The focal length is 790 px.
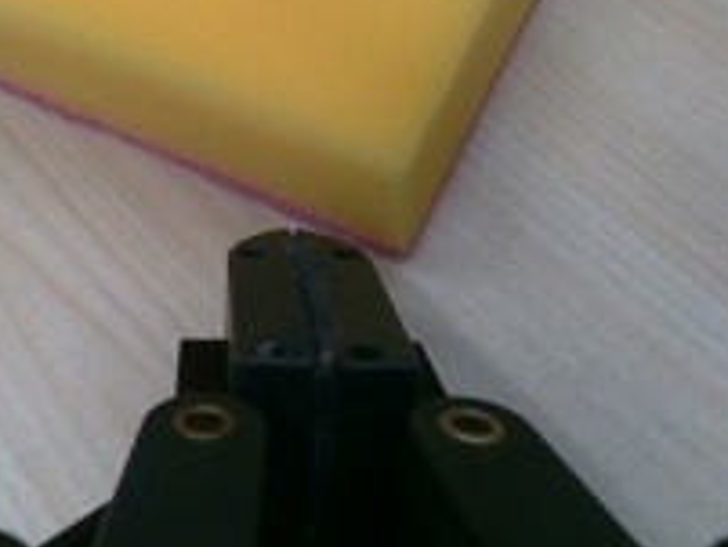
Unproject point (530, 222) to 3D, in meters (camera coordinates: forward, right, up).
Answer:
(0.134, 0.026, 0.008)

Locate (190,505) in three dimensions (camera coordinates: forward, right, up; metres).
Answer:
(0.060, -0.013, -0.018)

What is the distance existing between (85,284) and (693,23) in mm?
115

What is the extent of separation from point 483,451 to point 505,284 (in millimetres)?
62

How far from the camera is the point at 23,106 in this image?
14.0 centimetres

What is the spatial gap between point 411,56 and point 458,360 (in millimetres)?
46

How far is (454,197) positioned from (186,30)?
52 mm

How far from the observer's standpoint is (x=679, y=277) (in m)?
0.131

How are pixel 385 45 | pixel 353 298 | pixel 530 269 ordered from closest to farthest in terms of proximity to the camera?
pixel 353 298
pixel 385 45
pixel 530 269

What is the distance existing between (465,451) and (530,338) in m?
0.060

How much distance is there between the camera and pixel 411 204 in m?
0.117

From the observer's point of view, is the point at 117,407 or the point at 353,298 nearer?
the point at 353,298

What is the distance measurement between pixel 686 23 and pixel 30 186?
11.9cm

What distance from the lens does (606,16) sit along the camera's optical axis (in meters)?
0.148

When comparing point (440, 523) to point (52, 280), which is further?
point (52, 280)

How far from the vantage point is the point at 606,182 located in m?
0.136

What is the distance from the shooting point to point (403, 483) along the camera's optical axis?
7.5 cm

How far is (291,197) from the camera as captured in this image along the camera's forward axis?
0.403 feet

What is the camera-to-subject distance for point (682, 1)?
5.87 inches

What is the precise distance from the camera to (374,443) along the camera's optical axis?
0.077 meters

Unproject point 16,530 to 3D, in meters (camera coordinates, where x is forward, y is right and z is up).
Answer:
(0.114, -0.053, -0.039)

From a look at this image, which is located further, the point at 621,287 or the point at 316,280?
the point at 621,287

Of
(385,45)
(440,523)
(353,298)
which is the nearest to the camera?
(440,523)
